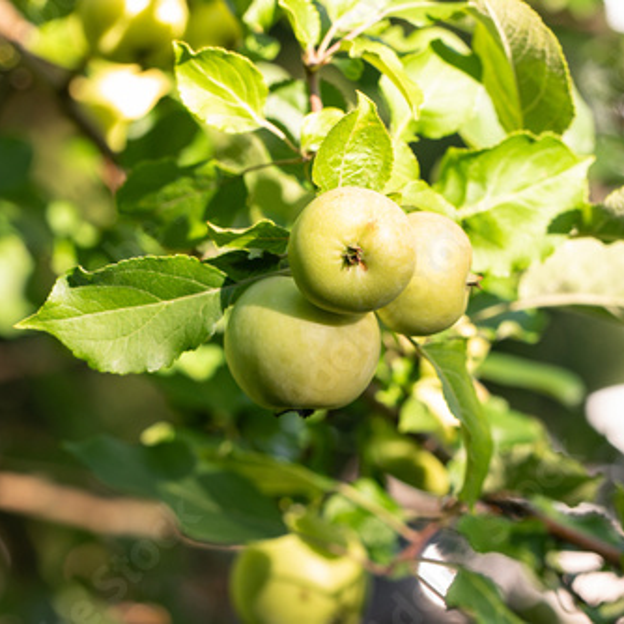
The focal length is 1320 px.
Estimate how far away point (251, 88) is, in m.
0.518
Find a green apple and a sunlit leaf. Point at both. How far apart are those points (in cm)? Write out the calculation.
Green apple: pixel (297, 348), depth: about 48.1 cm
Sunlit leaf: pixel (135, 311), depth: about 49.7 cm
Gap in the image plane: about 6.4 cm
Depth gap = 49.7 - 48.1 = 1.6 cm
Distance = sqrt(gap in the image plane^2 + depth gap^2) = sqrt(6.4^2 + 1.6^2) = 6.6 cm
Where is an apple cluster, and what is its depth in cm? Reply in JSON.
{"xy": [346, 299], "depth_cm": 46.5}
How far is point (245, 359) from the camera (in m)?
0.487
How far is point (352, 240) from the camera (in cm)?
45.1
